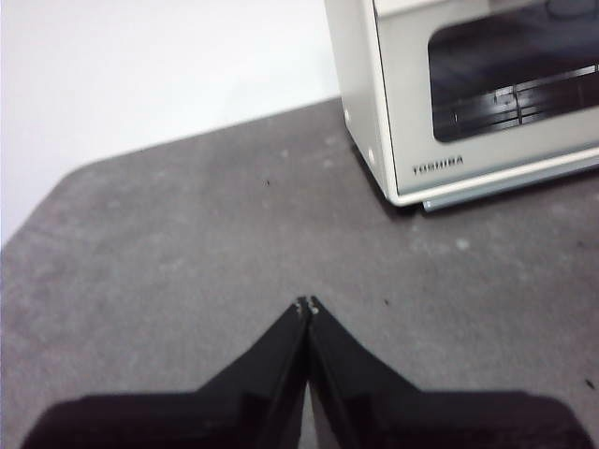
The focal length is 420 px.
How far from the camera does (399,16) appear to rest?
282mm

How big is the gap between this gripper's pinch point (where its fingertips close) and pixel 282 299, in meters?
0.210

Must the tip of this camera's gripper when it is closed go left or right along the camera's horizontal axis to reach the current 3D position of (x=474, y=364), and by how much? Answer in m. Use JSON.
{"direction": "right", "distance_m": 0.096}

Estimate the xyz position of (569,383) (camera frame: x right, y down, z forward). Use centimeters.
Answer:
(13.8, 8.3, 22.4)

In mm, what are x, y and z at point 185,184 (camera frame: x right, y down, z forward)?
(-159, -53, 560)

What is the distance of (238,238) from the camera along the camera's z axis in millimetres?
420

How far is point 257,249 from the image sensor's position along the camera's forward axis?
39.5cm

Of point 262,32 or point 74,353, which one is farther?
point 262,32

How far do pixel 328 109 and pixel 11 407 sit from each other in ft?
1.803

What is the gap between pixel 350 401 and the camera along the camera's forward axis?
0.220ft

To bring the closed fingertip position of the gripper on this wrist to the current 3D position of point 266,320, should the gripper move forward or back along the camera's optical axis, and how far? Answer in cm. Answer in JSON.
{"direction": "forward", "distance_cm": 19.2}

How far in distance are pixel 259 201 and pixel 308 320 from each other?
1.211 ft

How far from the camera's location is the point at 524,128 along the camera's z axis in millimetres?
336

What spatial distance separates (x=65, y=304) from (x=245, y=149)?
0.319 meters

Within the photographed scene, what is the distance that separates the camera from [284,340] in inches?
3.90

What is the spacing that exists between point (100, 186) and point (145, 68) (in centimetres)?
19.9

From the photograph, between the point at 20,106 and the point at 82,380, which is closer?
the point at 82,380

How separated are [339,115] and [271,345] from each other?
586 mm

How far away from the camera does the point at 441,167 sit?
346 mm

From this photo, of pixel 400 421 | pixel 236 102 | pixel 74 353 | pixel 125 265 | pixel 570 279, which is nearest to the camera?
pixel 400 421

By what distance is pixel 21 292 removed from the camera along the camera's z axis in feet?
1.402

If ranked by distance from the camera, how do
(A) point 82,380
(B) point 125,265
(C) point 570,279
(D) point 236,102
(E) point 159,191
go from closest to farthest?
(C) point 570,279, (A) point 82,380, (B) point 125,265, (E) point 159,191, (D) point 236,102

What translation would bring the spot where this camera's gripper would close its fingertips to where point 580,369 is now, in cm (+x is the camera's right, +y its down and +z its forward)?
(14.6, 4.8, 10.6)

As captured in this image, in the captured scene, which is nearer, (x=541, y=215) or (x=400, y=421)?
(x=400, y=421)

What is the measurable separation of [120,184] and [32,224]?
121 mm

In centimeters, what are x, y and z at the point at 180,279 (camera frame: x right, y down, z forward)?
(-11.4, 4.9, 38.3)

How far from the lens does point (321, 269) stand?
0.349 m
